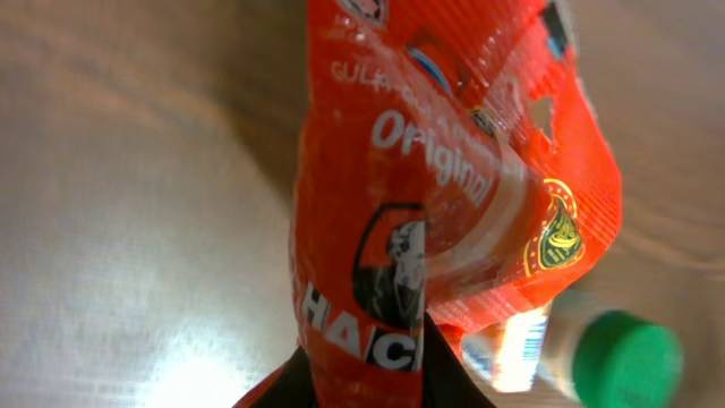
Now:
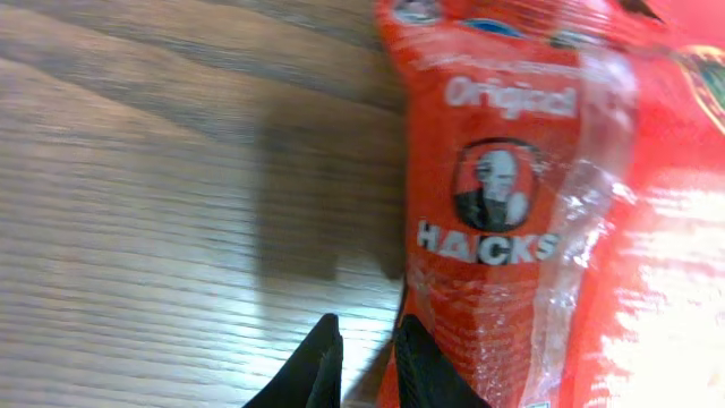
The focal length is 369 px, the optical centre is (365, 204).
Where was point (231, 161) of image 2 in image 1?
[182, 149]
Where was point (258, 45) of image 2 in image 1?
[208, 91]
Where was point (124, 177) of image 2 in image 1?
[111, 147]
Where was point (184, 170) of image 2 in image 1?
[152, 149]
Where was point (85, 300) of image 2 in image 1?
[65, 221]
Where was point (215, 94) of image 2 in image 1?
[179, 111]
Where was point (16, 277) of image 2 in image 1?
[14, 200]
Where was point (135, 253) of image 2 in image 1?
[109, 194]
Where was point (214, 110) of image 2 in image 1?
[177, 119]
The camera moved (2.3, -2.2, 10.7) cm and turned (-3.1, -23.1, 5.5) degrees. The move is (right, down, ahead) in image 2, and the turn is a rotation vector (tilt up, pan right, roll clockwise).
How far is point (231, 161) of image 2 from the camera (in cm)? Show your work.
In image 1: (182, 149)
Lens distortion: small
With the camera's turn undone = (182, 149) rotated by (3.1, 23.1, -5.5) degrees = (338, 144)
Parallax in x = 338 − 231 = 107 px
Pixels from centre = 338 − 365 = -27 px
Depth = (focal length × move right − pixels from centre × move ahead) ÷ parallax = (369 × 2.3 − (-27) × 10.7) ÷ 107 = (848.7 − (-288.9)) ÷ 107 = 1137.6 ÷ 107 = 10.6 cm
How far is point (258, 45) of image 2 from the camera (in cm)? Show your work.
In image 1: (208, 91)
Lens distortion: small
With the camera's turn undone = (208, 91) rotated by (3.1, 23.1, -5.5) degrees = (354, 87)
Parallax in x = 354 − 258 = 96 px
Pixels from centre = 354 − 365 = -11 px
Depth = (focal length × move right − pixels from centre × move ahead) ÷ parallax = (369 × 2.3 − (-11) × 10.7) ÷ 96 = (848.7 − (-117.7)) ÷ 96 = 966.4 ÷ 96 = 10.1 cm
